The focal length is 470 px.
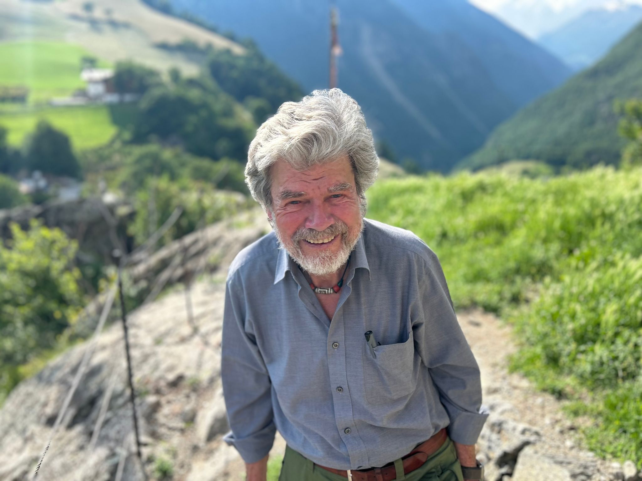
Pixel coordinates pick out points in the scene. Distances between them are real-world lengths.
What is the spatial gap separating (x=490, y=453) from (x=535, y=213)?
3.16m

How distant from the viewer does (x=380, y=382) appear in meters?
1.61

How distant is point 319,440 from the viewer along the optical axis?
1681mm

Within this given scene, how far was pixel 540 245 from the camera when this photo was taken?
13.9 ft

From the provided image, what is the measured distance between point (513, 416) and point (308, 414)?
1.67m

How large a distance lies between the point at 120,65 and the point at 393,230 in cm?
8718

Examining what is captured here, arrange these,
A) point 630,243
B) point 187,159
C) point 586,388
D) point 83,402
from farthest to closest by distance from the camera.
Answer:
point 187,159, point 83,402, point 630,243, point 586,388

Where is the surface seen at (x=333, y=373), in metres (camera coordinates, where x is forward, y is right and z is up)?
(1.59, 0.04, -0.45)

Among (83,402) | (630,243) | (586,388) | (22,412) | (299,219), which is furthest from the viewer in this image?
(22,412)

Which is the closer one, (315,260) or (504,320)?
(315,260)

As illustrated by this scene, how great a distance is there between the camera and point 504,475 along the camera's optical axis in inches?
99.0

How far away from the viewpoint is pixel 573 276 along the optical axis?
11.6 ft

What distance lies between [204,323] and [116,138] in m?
67.9

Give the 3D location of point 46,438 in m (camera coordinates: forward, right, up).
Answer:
(4.91, -2.89, -2.09)

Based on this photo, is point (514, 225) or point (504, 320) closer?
point (504, 320)

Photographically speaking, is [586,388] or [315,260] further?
[586,388]

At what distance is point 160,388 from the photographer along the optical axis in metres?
4.61

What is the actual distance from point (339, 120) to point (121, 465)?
122 inches

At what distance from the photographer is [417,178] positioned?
880 cm

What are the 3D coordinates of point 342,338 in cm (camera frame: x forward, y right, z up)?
(159, 7, -33)

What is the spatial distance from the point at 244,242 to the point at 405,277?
728 centimetres

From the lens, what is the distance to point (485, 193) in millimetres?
6512

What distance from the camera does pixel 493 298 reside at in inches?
159
